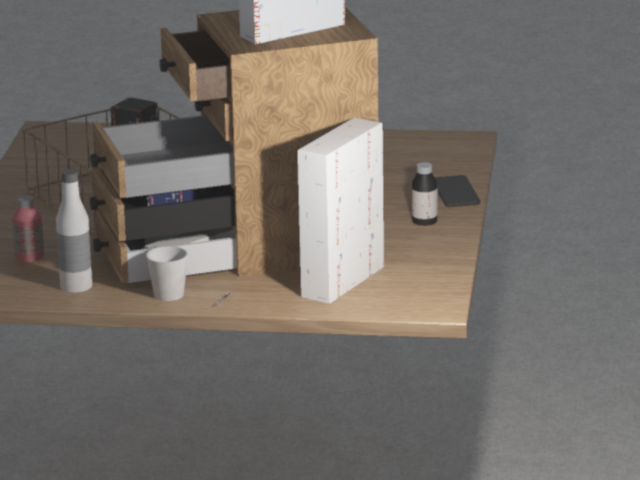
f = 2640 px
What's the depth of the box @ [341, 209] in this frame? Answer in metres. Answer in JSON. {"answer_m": 4.86}
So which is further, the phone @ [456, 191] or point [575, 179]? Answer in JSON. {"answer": "point [575, 179]"}
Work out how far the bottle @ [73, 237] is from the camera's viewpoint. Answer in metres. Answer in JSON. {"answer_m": 4.91}
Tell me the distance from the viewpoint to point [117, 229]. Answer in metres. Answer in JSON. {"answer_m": 4.93}
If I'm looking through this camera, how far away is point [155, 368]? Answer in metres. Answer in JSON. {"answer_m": 6.16}
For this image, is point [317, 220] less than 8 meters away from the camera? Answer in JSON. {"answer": true}
